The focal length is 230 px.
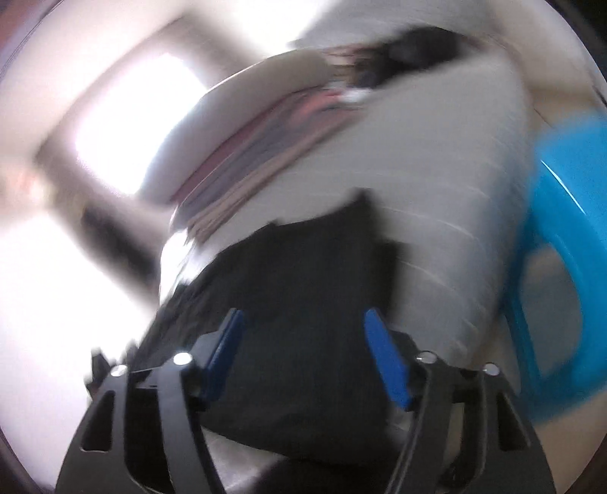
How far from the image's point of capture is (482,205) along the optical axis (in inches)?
9.55

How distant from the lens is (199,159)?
742 millimetres

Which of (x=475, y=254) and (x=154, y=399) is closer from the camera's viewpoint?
(x=154, y=399)

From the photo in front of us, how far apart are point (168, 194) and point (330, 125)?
66.3cm

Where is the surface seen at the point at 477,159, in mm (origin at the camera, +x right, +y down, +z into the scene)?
(284, -155, 289)

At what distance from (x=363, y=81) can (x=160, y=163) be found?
120.3 cm

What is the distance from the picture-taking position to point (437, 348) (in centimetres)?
19.2

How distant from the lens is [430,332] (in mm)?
204

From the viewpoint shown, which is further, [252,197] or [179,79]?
[179,79]

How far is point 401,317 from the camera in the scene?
0.235 m

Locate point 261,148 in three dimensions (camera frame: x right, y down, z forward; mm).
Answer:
(-159, -373, 766)

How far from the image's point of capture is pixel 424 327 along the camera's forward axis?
212mm

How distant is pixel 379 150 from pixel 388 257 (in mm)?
328

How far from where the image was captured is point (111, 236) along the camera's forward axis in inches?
69.60

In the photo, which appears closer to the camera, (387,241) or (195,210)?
(387,241)

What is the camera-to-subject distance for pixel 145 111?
173.2 cm

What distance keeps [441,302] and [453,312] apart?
0.062 feet
